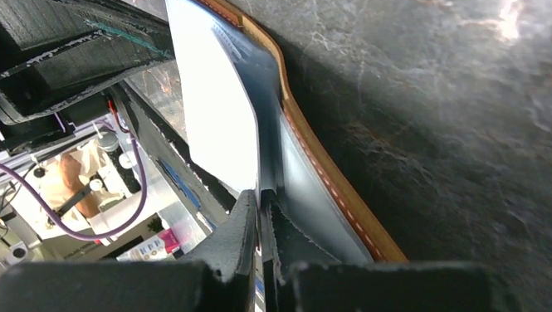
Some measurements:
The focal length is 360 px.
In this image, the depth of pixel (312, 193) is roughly 11.4 centimetres.
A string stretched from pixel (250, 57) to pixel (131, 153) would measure 74.2 centimetres.
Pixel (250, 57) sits 11.6 centimetres from the camera.
